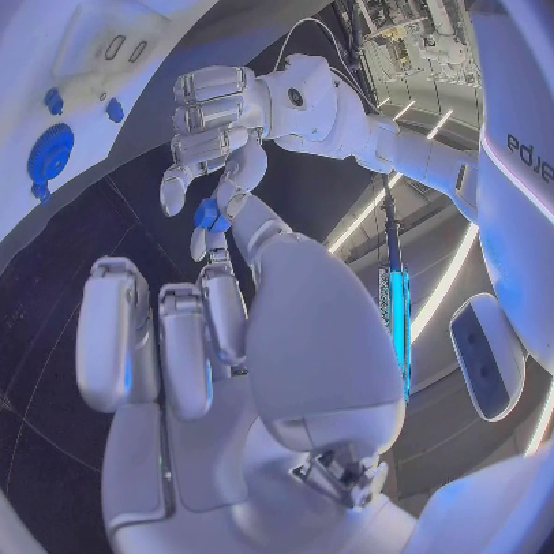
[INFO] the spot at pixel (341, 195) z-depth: 132.8 centimetres
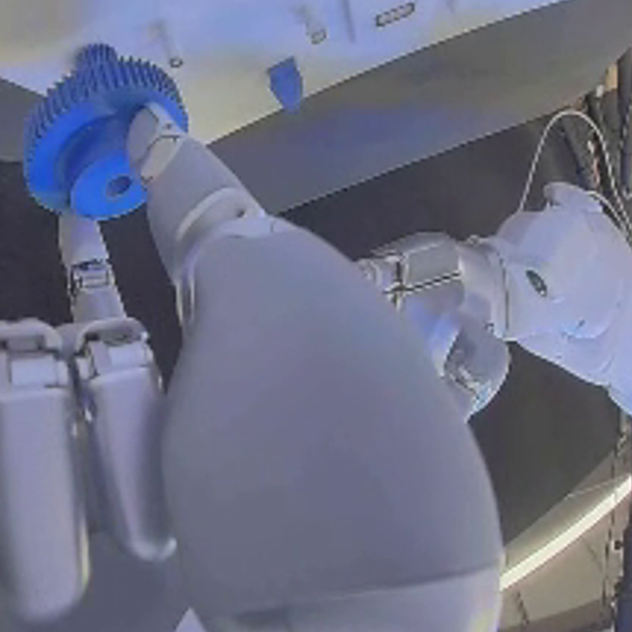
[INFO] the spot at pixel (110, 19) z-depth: 14.0 centimetres
